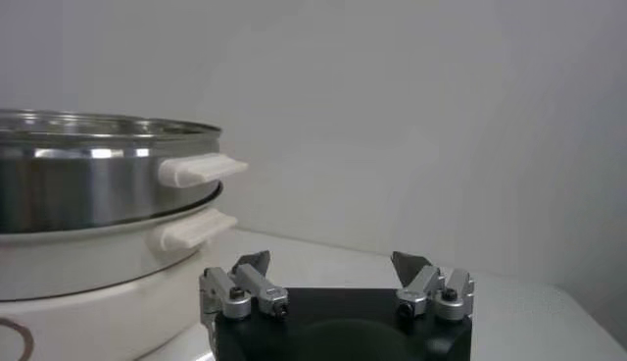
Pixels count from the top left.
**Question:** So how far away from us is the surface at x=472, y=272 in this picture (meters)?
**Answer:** 0.570 m

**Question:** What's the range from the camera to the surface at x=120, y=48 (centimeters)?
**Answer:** 67.0 cm

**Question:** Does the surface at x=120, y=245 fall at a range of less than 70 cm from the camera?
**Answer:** yes

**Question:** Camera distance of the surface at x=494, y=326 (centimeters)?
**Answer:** 42.4 cm

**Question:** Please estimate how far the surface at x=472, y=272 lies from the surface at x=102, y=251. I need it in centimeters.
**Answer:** 55.9 cm

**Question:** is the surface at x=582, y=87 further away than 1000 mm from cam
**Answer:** no

